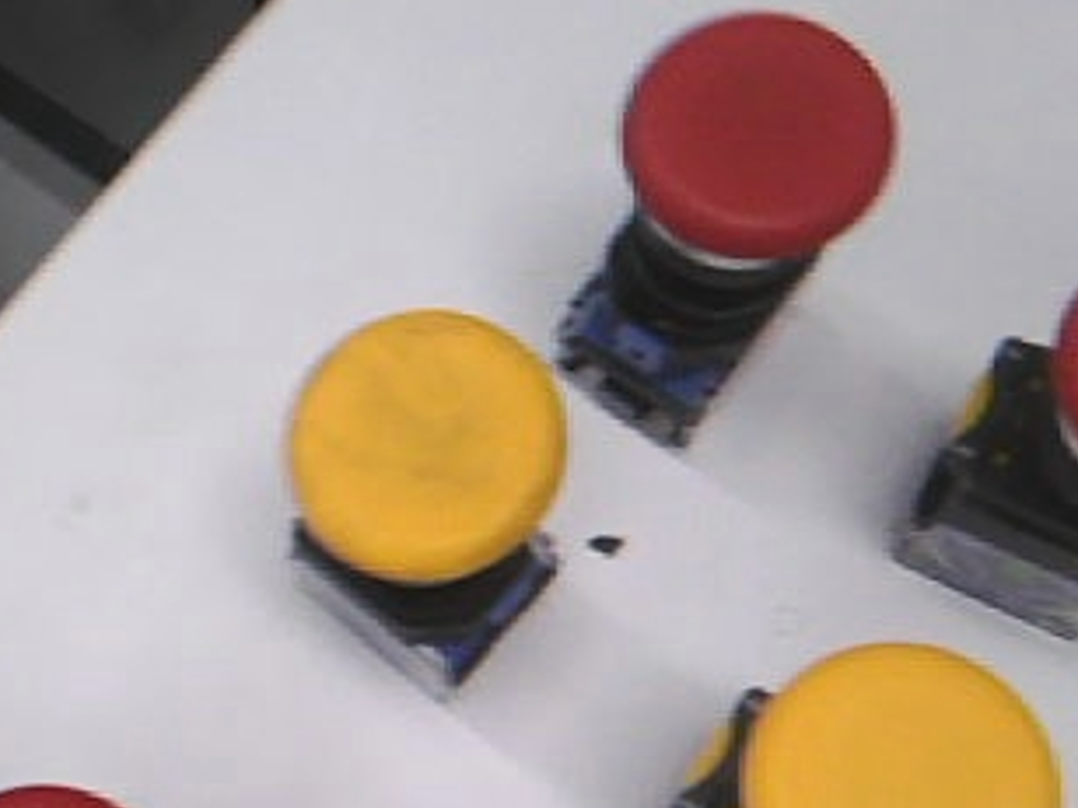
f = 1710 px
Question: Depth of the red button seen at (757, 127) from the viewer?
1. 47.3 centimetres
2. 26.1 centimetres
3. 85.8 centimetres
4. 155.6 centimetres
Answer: 2. 26.1 centimetres

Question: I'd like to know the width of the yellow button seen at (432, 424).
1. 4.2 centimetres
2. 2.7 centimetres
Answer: 1. 4.2 centimetres

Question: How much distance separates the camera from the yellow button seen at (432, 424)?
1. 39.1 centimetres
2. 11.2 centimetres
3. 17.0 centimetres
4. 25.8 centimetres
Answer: 4. 25.8 centimetres

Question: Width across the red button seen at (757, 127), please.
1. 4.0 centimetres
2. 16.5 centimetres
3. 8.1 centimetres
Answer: 1. 4.0 centimetres

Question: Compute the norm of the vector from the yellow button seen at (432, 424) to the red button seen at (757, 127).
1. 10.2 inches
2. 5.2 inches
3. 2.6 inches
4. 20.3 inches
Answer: 3. 2.6 inches

